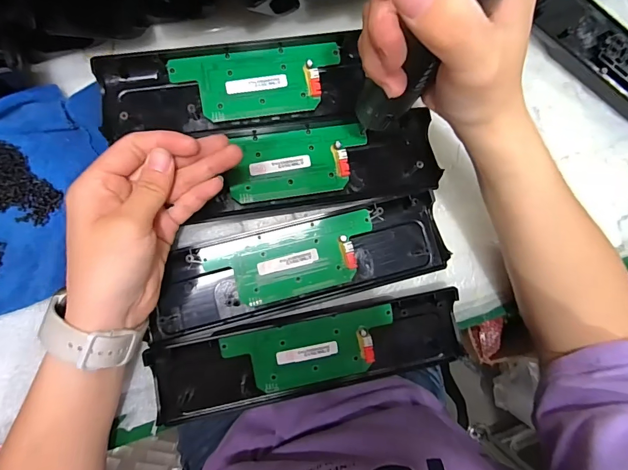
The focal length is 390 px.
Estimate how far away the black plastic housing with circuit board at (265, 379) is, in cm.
30.9
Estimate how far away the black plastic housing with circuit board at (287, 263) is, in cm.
31.5
